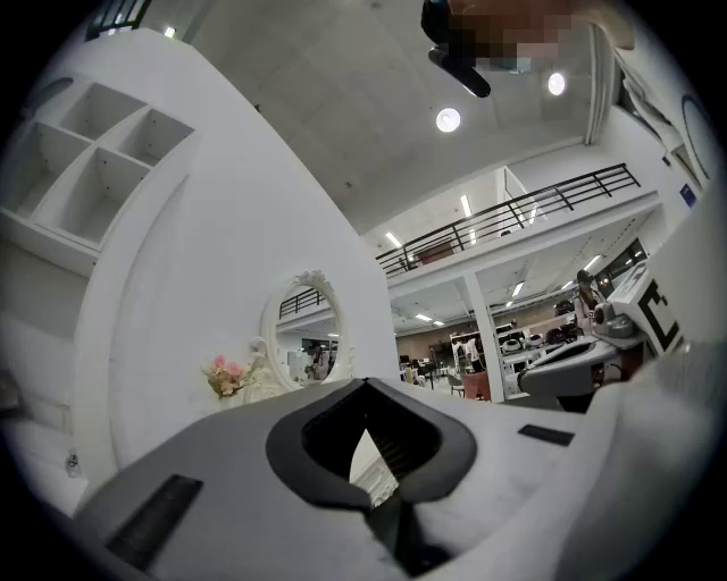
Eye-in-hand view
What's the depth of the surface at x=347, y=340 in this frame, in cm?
about 106.2cm
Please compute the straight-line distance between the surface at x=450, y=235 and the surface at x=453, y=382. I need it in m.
about 3.480m
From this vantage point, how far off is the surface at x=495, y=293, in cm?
about 444.0cm
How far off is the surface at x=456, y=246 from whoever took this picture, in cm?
about 358.1cm
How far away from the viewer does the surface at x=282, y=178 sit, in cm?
about 105.8cm
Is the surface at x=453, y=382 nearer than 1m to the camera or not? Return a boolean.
false
